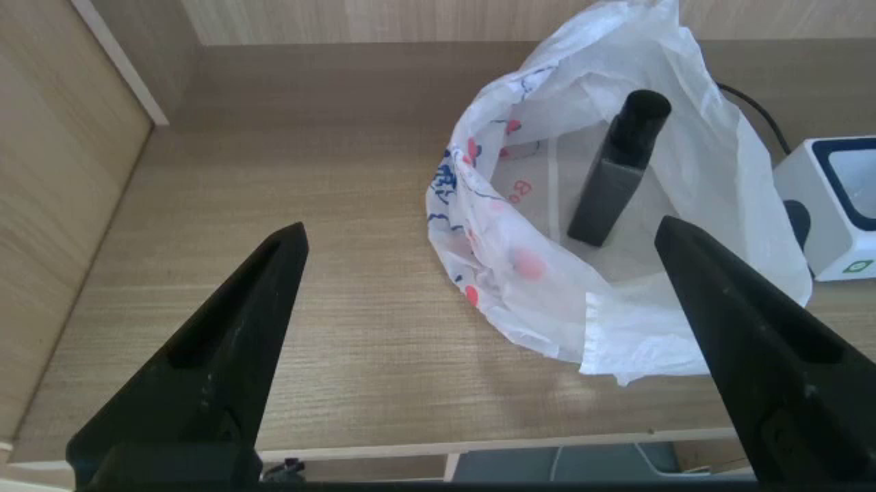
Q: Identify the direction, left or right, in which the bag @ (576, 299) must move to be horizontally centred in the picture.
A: Left.
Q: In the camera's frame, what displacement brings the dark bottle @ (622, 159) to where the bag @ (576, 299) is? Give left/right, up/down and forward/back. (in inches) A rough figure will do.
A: 2 in to the left, 4 in down, 1 in back.
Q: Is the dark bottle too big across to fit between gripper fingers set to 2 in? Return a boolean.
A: False
